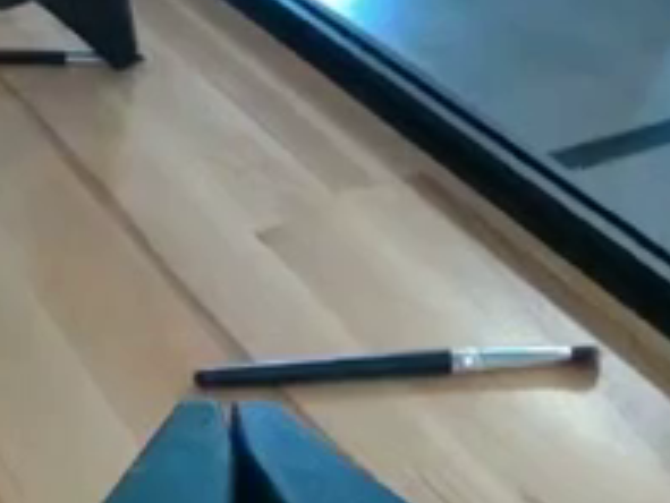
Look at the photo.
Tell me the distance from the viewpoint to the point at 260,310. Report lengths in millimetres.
379
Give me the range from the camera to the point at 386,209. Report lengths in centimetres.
43.9
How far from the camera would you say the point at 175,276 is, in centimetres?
38.8
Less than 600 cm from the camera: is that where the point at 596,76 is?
Yes.
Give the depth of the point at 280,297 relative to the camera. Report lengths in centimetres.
38.7
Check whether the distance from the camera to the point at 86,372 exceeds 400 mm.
No.
